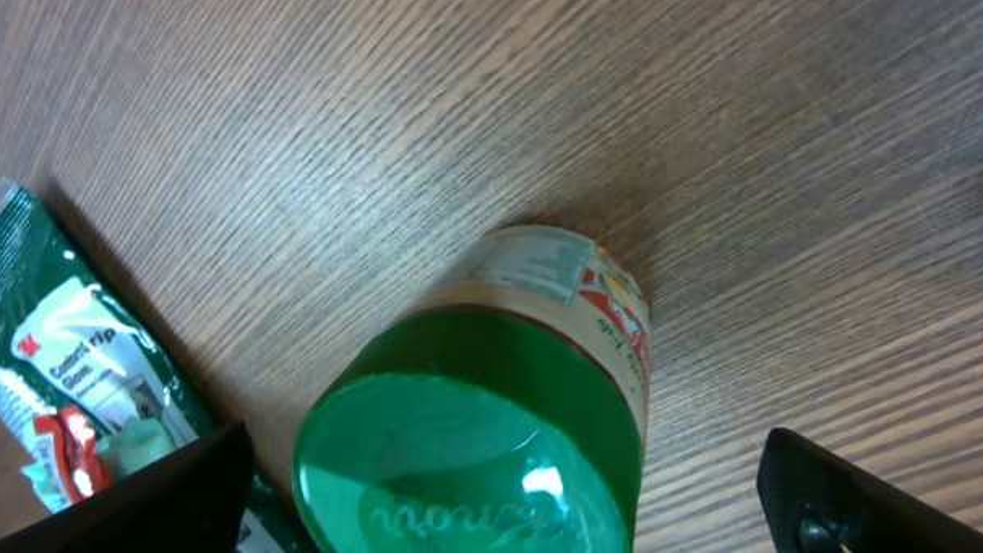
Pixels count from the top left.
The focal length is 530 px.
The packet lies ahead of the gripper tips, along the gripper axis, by 114 mm.
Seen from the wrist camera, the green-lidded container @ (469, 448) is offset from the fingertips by 6 mm left.
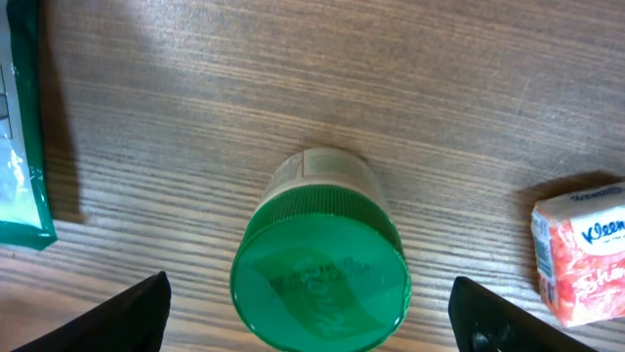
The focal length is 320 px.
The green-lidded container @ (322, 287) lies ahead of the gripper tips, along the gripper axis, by 13 mm.
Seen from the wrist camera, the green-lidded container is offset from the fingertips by 5 mm right.
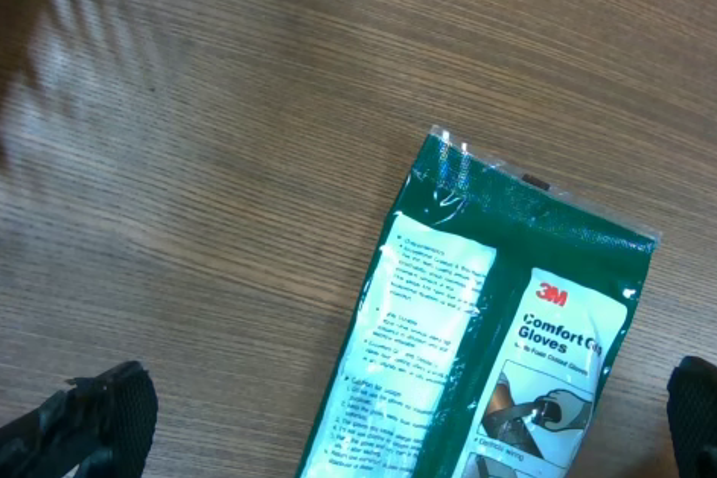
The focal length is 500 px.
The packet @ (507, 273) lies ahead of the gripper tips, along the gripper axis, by 131 mm.
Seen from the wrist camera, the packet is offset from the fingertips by 47 mm right.
